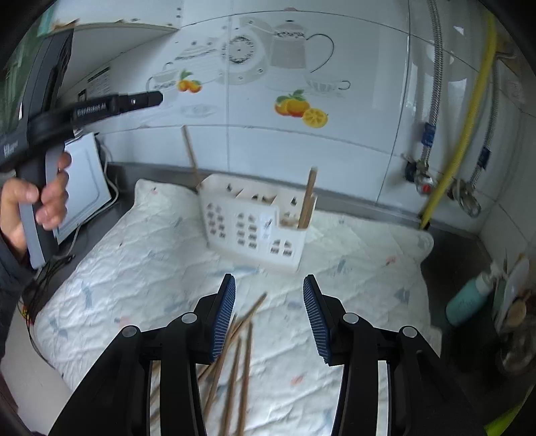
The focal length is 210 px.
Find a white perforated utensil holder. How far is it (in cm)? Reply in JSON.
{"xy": [250, 218], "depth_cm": 32.2}
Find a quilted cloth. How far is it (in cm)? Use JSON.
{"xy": [147, 273], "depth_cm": 35.2}
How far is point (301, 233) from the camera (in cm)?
31.7
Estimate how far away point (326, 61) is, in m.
0.256
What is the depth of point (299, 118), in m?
0.337
